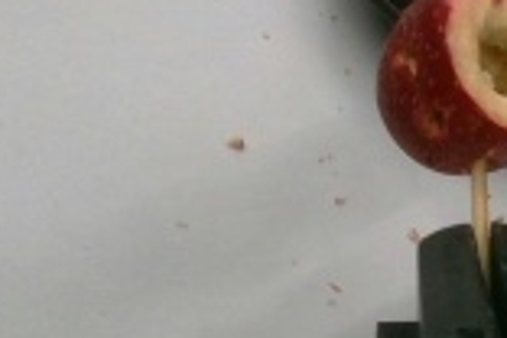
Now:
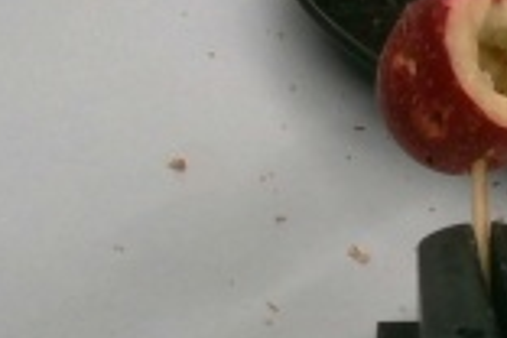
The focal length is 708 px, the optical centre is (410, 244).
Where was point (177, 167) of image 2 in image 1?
[236, 147]
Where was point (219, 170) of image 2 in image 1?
[277, 151]
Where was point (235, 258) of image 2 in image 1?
[296, 238]
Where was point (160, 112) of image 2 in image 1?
[218, 91]
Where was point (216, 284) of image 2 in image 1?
[278, 263]
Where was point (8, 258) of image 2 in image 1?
[73, 231]
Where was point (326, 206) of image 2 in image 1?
[384, 189]
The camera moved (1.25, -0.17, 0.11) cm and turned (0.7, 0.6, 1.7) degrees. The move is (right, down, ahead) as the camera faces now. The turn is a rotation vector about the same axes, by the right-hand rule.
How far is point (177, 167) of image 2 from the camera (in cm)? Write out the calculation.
Same point in image 1: (236, 147)
Lens distortion: small
Without the rotation = (236, 147) rotated by (-0.7, -0.6, -1.7) degrees = (226, 161)
Parallax in x = 226 - 177 = 49 px
Pixels from centre = 226 - 410 = -184 px
Depth = (focal length × move right - pixels from centre × move ahead) / parallax = (708 × 1.25 - (-184) × 0.11) / 49 = (885 - (-20.24)) / 49 = 905.24 / 49 = 18.5 cm
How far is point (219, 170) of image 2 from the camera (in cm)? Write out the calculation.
Same point in image 1: (277, 151)
Lens distortion: small
Without the rotation = (277, 151) rotated by (-0.7, -0.6, -1.7) degrees = (267, 164)
Parallax in x = 267 - 219 = 48 px
Pixels from centre = 267 - 410 = -143 px
Depth = (focal length × move right - pixels from centre × move ahead) / parallax = (708 × 1.25 - (-143) × 0.11) / 48 = (885 - (-15.73)) / 48 = 900.73 / 48 = 18.8 cm
